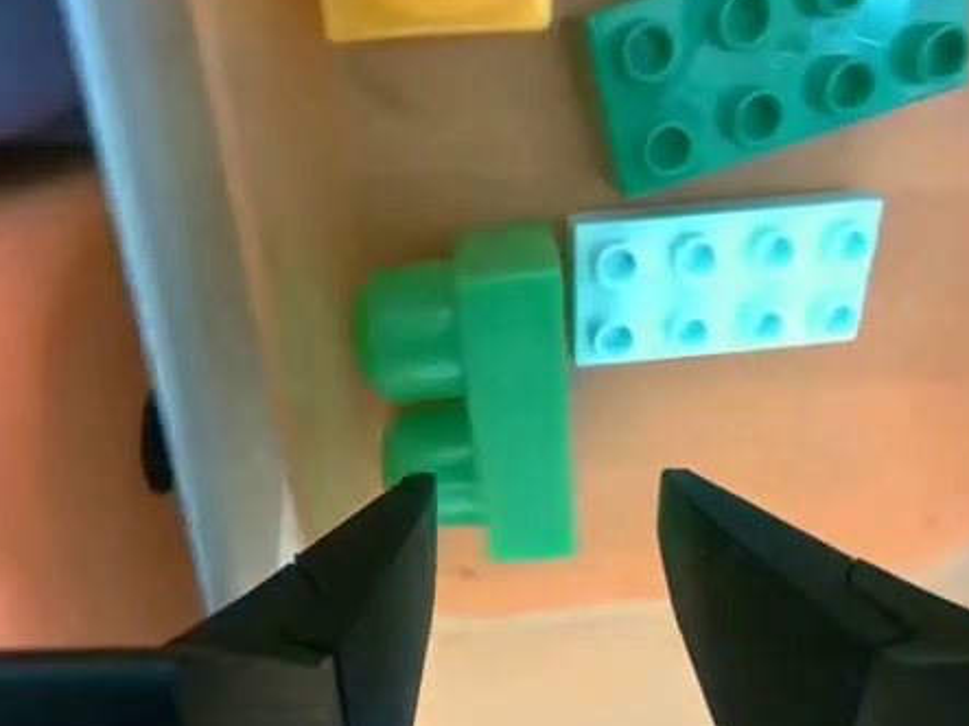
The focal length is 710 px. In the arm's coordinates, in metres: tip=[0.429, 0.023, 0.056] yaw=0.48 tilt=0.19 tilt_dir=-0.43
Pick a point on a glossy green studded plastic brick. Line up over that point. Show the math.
Glossy green studded plastic brick: at (484, 385)
Where the gripper would land: (514, 400)
Gap right in the picture ≈ -0.005 m
Gap up in the picture ≈ 0.003 m
Picture right, in the arm's axes = (cos(yaw), sin(yaw)) = (cos(0.48), sin(0.48)) = (0.887, 0.462)
Picture up, in the arm's axes = (-sin(yaw), cos(yaw)) = (-0.462, 0.887)
Move = gap right × picture right + gap up × picture up = -0.005 × (0.887, 0.462) + 0.003 × (-0.462, 0.887) = (-0.006, 0.000) m
Goal = tip + move = (0.429, 0.023) + (-0.006, 0.000) = (0.423, 0.023) m
Length of the move = √((-0.006)² + 0.000²) = 0.006 m
Lined up before moving (within 0.02 m)? 0.006 < 0.02, so yes
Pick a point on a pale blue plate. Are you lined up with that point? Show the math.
Pale blue plate: at (727, 280)
Where the gripper would land: (514, 400)
Gap right in the picture ≈ 0.046 m
Gap up in the picture ≈ 0.015 m
Picture right, in the arm's axes = (cos(yaw), sin(yaw)) = (cos(0.48), sin(0.48)) = (0.887, 0.462)
Picture up, in the arm's axes = (-sin(yaw), cos(yaw)) = (-0.462, 0.887)
Move = gap right × picture right + gap up × picture up = 0.046 × (0.887, 0.462) + 0.015 × (-0.462, 0.887) = (0.034, 0.035) m
Goal = tip + move = (0.429, 0.023) + (0.034, 0.035) = (0.463, 0.058) m
Length of the move = √(0.034² + 0.035²) = 0.049 m
Lined up (within 0.02 m)? 0.049 ≥ 0.02, so no
